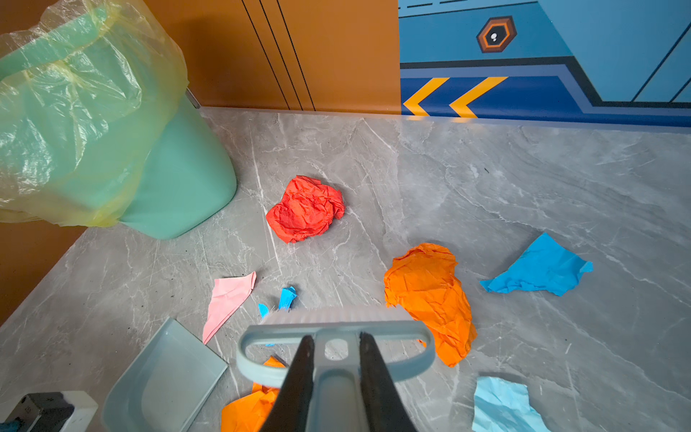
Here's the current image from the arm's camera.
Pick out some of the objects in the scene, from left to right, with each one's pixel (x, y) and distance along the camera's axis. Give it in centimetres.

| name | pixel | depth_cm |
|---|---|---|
| yellow plastic bag | [87, 92] | 23.8 |
| gray dustpan | [166, 385] | 31.2 |
| green trash can | [188, 176] | 37.1 |
| pink paper | [228, 294] | 35.4 |
| orange crumpled paper | [248, 413] | 26.5 |
| blue crumpled paper | [288, 295] | 32.1 |
| orange crumpled paper | [307, 207] | 37.6 |
| orange crumpled paper | [423, 281] | 27.5 |
| blue crumpled paper | [501, 405] | 22.0 |
| blue crumpled paper | [545, 265] | 26.7 |

